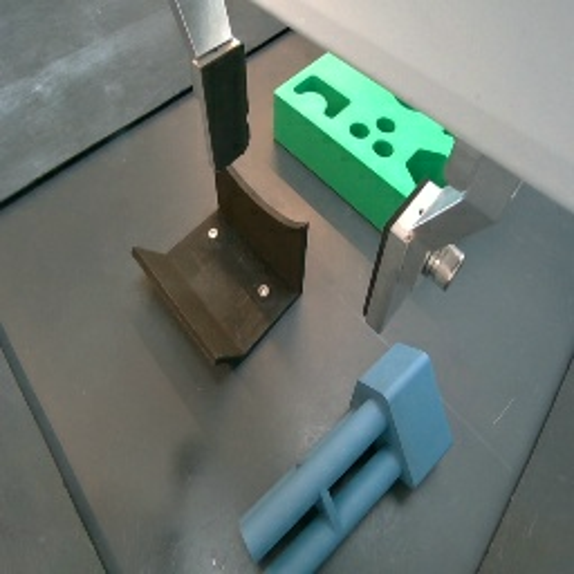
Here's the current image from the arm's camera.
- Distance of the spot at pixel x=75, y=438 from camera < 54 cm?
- yep
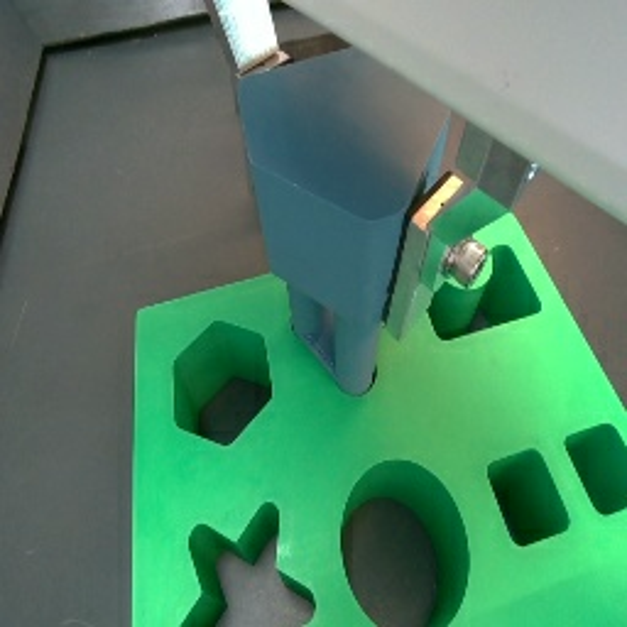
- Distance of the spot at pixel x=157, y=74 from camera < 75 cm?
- yep
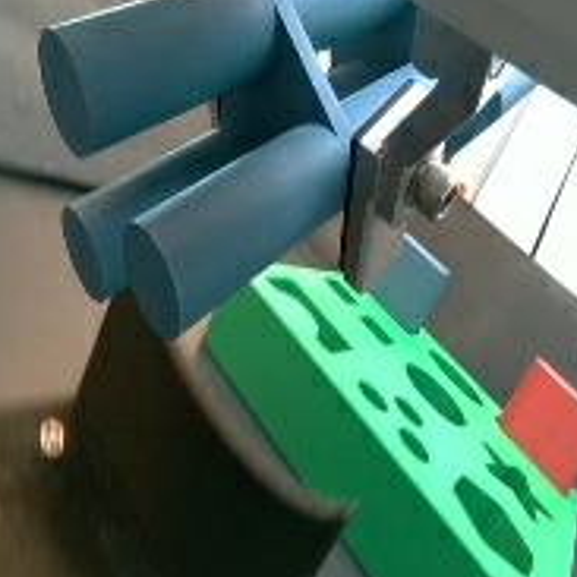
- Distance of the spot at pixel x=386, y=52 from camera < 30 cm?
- yep
